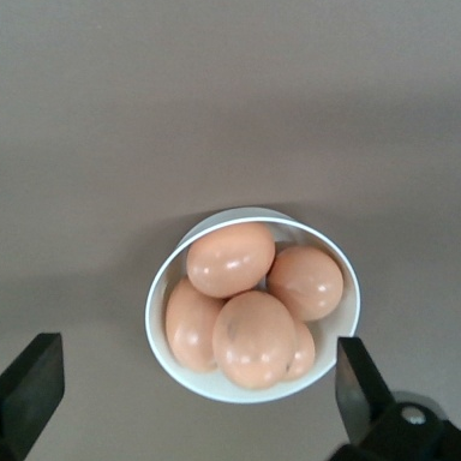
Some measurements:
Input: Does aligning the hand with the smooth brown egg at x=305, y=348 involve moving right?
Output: yes
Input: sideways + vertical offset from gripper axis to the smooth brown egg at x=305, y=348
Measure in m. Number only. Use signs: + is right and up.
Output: (0.052, -0.048)
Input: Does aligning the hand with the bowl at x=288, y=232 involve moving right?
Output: yes
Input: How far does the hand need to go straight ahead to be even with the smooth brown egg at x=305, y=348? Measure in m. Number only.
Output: 0.092
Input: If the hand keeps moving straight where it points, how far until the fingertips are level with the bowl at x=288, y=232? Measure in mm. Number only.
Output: 104
